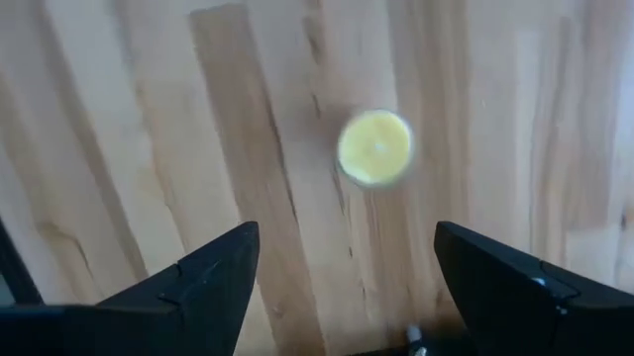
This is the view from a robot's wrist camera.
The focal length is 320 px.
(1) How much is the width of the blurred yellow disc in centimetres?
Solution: 4.9
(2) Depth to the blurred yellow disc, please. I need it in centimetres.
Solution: 20.5
